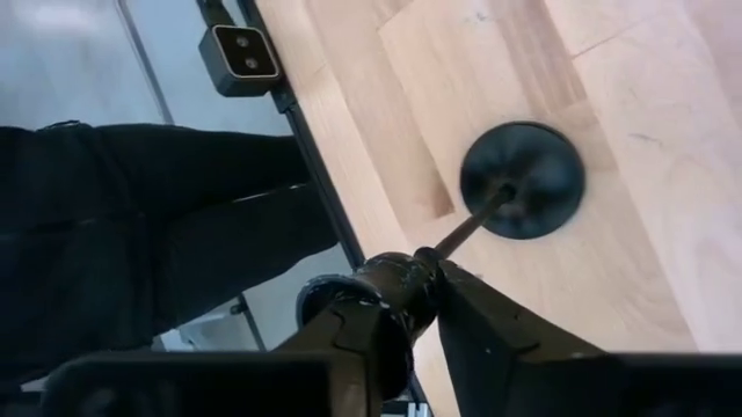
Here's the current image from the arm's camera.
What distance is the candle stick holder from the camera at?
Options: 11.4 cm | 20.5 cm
20.5 cm

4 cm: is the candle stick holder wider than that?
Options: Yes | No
Yes

